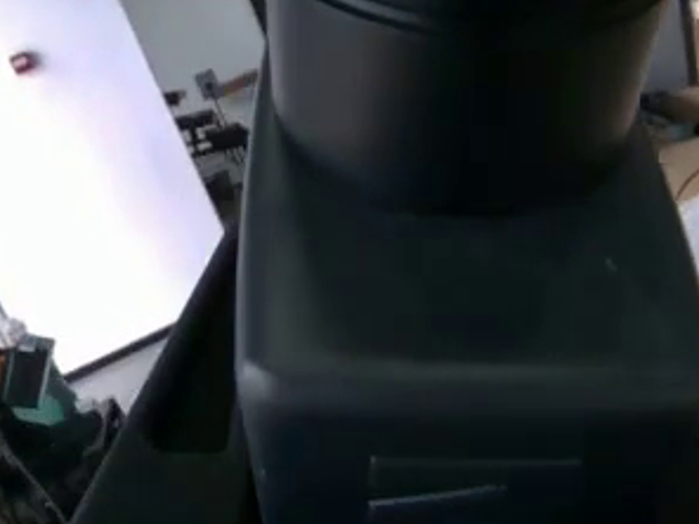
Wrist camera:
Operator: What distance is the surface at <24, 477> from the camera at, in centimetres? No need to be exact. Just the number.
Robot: 50
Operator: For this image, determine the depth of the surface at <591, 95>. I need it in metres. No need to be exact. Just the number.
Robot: 0.06
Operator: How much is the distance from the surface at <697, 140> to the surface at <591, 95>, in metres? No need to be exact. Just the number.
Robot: 0.87
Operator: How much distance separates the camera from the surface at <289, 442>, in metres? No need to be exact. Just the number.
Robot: 0.06
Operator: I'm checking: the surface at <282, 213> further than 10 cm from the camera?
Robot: No
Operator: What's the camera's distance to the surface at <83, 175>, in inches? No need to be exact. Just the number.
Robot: 134
